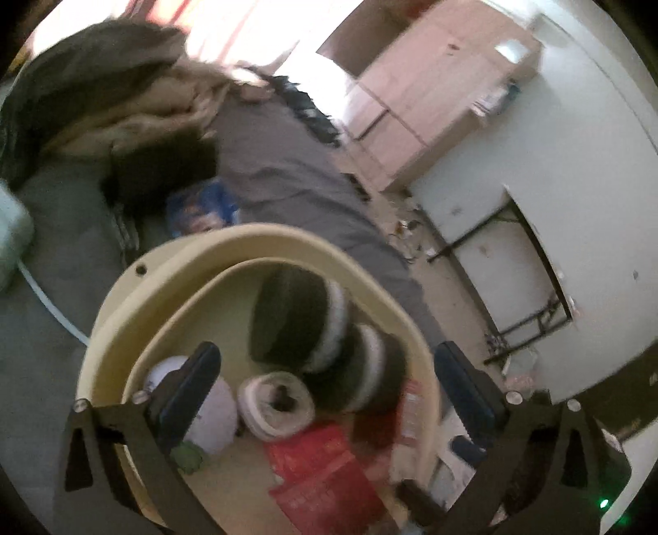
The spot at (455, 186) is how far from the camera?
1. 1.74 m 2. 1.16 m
1
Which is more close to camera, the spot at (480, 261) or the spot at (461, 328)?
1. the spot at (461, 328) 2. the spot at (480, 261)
1
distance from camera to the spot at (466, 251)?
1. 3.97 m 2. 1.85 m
2
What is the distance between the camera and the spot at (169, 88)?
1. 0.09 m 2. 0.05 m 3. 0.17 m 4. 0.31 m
3
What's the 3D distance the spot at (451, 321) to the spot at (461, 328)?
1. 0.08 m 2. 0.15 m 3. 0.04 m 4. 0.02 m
2
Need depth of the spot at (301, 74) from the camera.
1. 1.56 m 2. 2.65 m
1
